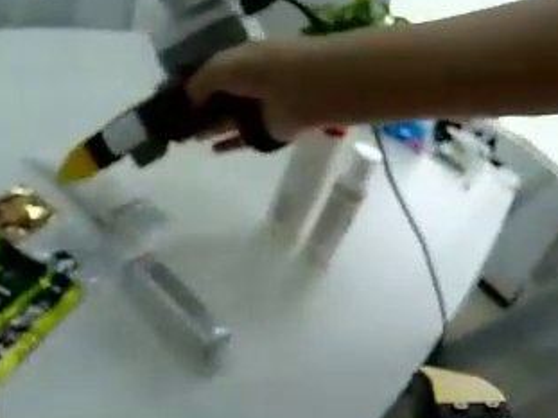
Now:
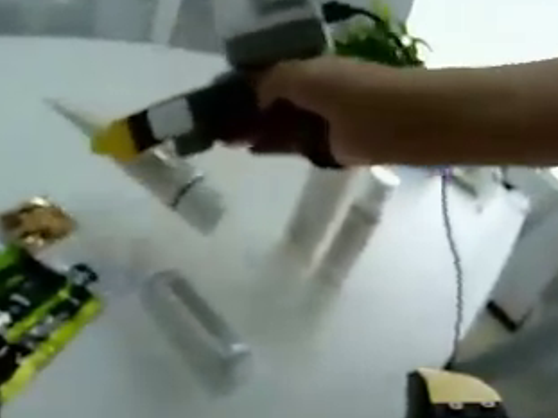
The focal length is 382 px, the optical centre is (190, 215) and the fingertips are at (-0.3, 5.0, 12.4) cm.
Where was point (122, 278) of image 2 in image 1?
[102, 264]
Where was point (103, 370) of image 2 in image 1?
[87, 357]
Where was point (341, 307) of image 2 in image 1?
[328, 286]
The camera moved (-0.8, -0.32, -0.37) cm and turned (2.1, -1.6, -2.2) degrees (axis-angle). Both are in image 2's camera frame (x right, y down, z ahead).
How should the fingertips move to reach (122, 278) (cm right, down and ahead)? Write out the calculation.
Match in image 1: (102, 264)
Lens distortion: too large to triangulate
Depth by eye ≈ 29.7 cm
Right of the camera ≈ -5.4 cm
Down from the camera ≈ 5.0 cm
Offset = (right, down, depth) - fingertips = (-5.4, 5.0, 29.7) - (-0.3, 5.0, 12.4) = (-5.1, 0.0, 17.3) cm
Is that point where the fingertips would close? no
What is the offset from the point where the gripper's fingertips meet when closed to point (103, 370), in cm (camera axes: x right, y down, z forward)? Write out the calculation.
Match in image 1: (87, 357)
Lens distortion: too large to triangulate
Depth by eye ≈ 22.4 cm
Right of the camera ≈ -5.5 cm
Down from the camera ≈ 9.8 cm
Offset = (right, down, depth) - fingertips = (-5.5, 9.8, 22.4) - (-0.3, 5.0, 12.4) = (-5.2, 4.8, 10.0) cm
Is that point where the fingertips would close? no
